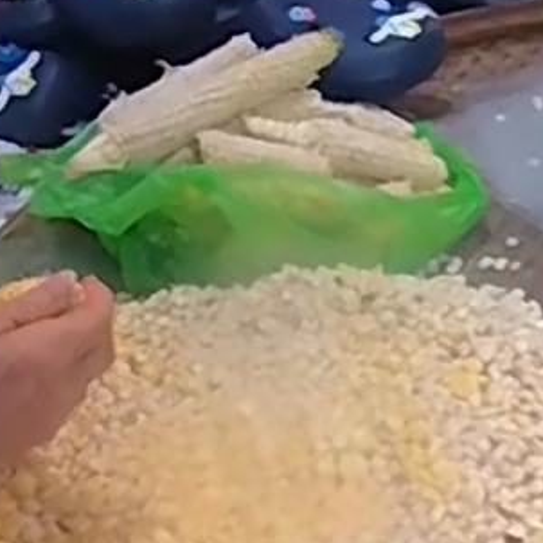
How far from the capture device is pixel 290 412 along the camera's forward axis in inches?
25.34

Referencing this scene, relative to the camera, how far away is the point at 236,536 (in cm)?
56.0

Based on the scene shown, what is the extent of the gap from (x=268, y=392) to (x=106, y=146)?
0.811 feet

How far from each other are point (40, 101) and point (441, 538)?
615 millimetres

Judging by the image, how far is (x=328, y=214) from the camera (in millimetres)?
805

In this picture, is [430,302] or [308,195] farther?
[308,195]

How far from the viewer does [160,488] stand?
1.984 feet

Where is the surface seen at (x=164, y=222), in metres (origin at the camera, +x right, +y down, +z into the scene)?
(-0.088, -0.041, 0.882)

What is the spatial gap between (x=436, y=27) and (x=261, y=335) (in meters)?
0.41

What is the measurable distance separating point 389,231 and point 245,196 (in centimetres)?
12.2

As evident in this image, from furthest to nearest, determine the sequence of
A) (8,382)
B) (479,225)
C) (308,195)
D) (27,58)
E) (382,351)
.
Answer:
(27,58) → (479,225) → (308,195) → (382,351) → (8,382)

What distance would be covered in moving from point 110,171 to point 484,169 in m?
0.35

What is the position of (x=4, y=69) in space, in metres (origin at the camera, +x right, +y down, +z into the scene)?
(-0.252, -0.191, 1.016)

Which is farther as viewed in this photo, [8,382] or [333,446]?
[333,446]

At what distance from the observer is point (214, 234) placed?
79.6cm

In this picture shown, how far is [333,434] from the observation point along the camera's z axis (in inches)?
23.80

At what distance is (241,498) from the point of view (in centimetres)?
58.3

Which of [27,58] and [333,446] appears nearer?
[333,446]

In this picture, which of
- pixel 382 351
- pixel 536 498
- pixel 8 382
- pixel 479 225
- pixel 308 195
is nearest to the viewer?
pixel 8 382

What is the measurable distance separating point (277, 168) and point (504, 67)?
455 mm

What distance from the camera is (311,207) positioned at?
31.41 inches

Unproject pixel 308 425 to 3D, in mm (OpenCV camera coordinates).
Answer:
(22, 90, 626)

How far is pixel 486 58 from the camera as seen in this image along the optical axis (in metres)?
1.13
